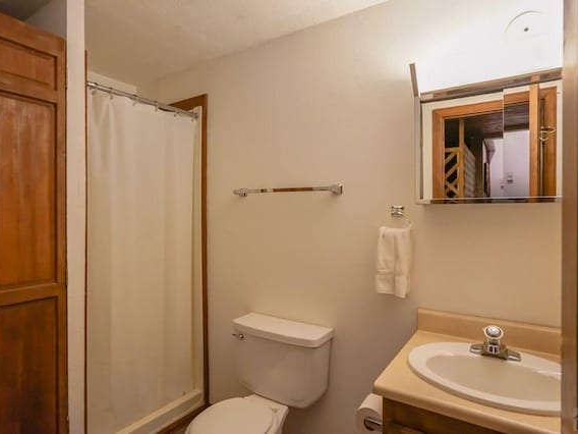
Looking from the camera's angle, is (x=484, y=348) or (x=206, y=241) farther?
(x=206, y=241)

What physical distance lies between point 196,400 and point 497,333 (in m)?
1.84

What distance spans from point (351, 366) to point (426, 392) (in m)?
0.71

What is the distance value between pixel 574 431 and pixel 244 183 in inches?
71.4

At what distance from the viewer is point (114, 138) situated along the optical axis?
185cm

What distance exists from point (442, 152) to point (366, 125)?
1.24 feet

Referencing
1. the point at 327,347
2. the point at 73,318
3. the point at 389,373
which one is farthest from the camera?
the point at 327,347

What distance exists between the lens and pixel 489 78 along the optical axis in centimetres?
134

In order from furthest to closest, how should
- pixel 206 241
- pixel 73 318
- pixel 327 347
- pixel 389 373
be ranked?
pixel 206 241 > pixel 327 347 > pixel 73 318 > pixel 389 373

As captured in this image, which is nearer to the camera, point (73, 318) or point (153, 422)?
point (73, 318)

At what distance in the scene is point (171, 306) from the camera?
2.15m

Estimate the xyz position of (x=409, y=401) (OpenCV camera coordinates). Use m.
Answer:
(0.35, 0.54, 1.02)

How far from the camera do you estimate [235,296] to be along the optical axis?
2.12m

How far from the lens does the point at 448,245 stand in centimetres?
146

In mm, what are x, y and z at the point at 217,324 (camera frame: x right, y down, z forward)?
(-458, 686, 2221)

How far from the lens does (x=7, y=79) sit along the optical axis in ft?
4.00

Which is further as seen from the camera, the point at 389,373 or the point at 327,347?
the point at 327,347

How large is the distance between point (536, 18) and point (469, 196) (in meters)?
0.67

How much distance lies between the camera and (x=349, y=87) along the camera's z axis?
1697 millimetres

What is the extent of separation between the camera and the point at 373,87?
1630mm

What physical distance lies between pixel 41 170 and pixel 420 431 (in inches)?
62.2

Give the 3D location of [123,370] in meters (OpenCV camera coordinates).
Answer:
(-0.90, 0.83, 1.89)

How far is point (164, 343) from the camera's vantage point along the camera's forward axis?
211 centimetres
